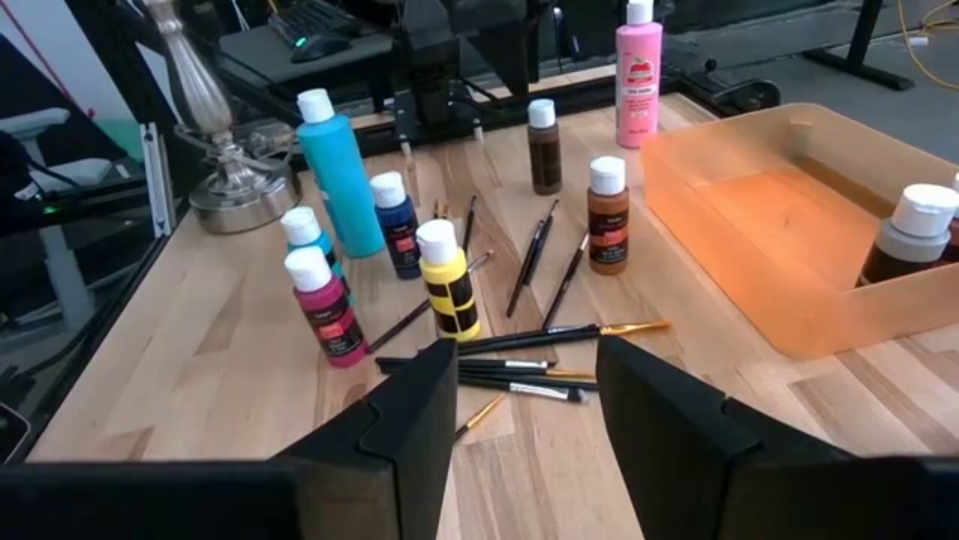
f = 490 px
What's the camera's distance to the pink-red bottle at (640, 35)? Reply in plain English. It's roughly 52.6 cm from the lens.
how long the brown bottle at (607, 194) in real life
Reply in plain English. Roughly 10.1 cm.
Can the hand, opened 2 cm, get around the brown bottle at (607, 194)? No
